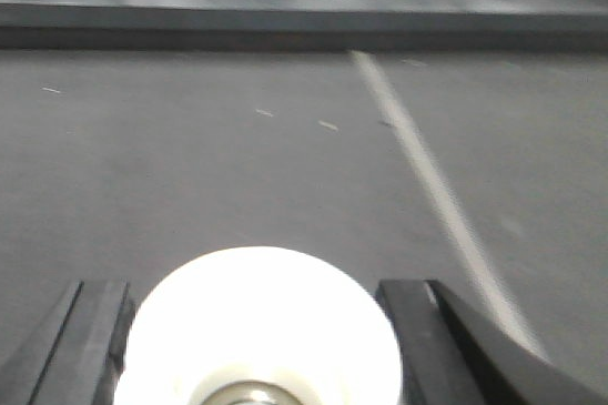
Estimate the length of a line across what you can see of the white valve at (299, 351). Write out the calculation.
True size ≈ 4.6 cm
Edge pixels: (127, 351), (397, 351)
Size in pixels = 397 - 127 = 270 px
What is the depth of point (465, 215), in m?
0.680
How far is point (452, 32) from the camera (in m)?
1.009
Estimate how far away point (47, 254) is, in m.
0.581
